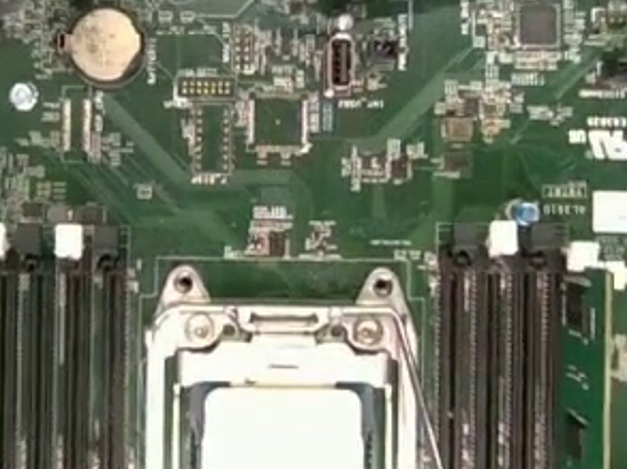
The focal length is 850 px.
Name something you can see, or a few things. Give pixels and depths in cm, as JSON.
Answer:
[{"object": "cpu", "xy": [264, 446], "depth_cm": 23.3}]

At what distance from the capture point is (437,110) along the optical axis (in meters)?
0.242

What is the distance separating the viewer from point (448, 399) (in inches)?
9.53

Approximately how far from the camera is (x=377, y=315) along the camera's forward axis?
23.8 cm

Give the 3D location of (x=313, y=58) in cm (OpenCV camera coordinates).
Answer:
(0.0, -5.0, 23.9)

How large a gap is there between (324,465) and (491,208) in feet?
0.278

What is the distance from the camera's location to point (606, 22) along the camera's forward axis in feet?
0.804

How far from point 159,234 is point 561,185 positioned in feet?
0.376

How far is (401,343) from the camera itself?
0.240 meters

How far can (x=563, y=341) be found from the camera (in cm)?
23.7

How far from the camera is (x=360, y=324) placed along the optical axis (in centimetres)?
23.7

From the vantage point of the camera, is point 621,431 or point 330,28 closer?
point 330,28

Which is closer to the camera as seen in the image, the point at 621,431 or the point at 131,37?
the point at 131,37

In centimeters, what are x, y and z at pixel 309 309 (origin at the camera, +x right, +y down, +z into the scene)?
(-0.1, 2.0, 23.6)

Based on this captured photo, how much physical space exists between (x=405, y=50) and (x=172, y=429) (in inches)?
4.91

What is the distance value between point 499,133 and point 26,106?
134 millimetres

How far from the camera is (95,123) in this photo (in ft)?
0.771
